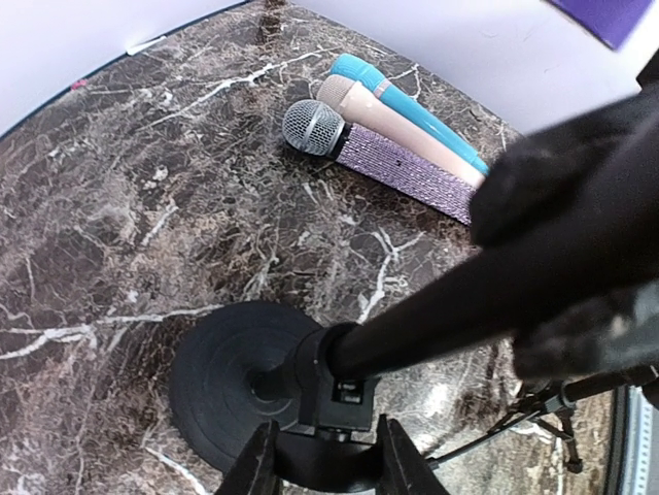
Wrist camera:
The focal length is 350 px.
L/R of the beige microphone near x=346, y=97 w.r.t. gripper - right
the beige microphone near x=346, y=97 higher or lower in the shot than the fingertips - higher
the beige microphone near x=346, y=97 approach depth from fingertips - 30.3 centimetres
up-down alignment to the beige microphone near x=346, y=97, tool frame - up by 9.1 centimetres
